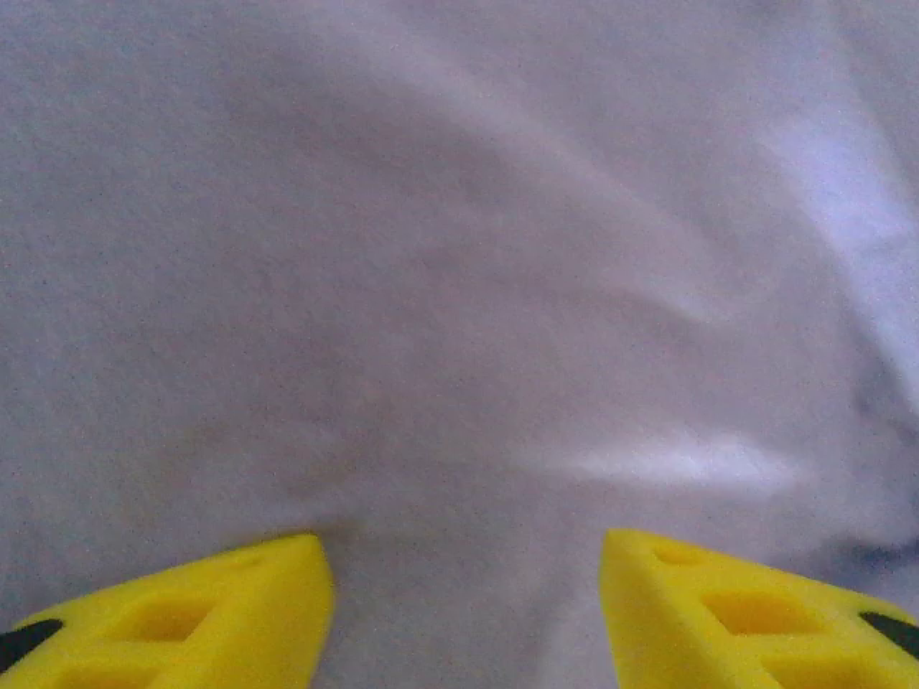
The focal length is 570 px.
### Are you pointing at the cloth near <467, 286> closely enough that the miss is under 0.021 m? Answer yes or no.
no

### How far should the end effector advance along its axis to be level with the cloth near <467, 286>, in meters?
0.024 m

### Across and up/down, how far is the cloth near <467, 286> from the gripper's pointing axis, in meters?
0.002 m to the right, then 0.039 m up

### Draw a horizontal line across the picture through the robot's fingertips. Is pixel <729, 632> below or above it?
below

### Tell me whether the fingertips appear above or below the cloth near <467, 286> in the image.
below

